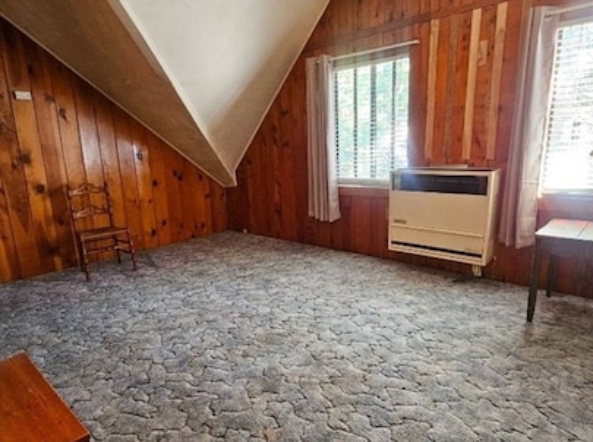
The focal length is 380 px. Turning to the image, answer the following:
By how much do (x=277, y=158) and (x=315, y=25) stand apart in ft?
4.19

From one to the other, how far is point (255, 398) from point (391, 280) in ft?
5.35

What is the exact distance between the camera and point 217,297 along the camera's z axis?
265cm

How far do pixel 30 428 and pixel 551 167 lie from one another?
118 inches

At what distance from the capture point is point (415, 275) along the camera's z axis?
2.98 m

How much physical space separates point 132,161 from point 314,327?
105 inches

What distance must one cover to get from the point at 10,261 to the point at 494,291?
371 cm

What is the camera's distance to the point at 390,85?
3191 millimetres

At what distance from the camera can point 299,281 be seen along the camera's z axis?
115 inches

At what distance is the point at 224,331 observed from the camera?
7.08ft

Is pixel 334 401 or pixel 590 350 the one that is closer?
pixel 334 401

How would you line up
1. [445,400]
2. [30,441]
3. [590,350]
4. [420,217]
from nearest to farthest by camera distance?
[30,441] → [445,400] → [590,350] → [420,217]

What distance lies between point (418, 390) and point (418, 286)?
1.24m

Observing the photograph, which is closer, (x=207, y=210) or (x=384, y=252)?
(x=384, y=252)

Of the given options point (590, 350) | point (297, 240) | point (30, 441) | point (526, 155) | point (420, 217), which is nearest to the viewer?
point (30, 441)

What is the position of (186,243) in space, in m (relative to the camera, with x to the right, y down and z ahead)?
(-1.22, 0.26, 4.20)

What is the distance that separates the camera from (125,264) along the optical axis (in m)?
3.50

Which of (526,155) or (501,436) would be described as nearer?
(501,436)

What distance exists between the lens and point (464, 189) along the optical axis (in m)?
2.71

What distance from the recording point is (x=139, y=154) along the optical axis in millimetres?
3847

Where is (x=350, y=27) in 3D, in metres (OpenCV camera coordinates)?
(0.44, -1.60, 3.26)

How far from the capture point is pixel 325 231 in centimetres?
384

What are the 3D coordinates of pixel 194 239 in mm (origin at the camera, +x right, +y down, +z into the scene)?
(-1190, 222, 4390)
